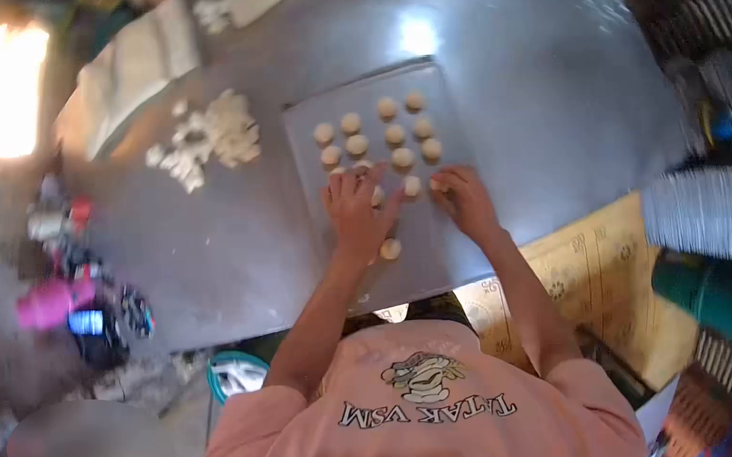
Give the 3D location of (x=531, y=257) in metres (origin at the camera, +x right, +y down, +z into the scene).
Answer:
(0.946, 0.169, 1.466)

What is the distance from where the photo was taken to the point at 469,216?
0.473 meters

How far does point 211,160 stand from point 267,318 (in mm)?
407

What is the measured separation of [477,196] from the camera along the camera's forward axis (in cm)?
47.4

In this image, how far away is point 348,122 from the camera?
52.9cm

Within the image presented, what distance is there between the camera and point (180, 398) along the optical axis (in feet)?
3.843

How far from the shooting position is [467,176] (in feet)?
1.626

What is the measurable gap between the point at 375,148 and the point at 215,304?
0.562 m

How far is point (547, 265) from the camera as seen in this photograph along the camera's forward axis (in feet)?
4.827

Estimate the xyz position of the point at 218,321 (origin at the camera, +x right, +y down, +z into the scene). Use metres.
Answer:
(-0.397, 0.254, 0.690)

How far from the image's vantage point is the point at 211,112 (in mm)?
594

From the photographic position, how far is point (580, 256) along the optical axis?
1.439 m

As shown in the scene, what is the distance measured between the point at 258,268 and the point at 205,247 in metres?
0.161

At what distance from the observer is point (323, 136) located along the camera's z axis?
54.1 centimetres

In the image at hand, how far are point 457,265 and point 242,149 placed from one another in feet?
1.752

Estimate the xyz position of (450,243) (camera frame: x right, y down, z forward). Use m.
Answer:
(0.182, 0.031, 0.606)
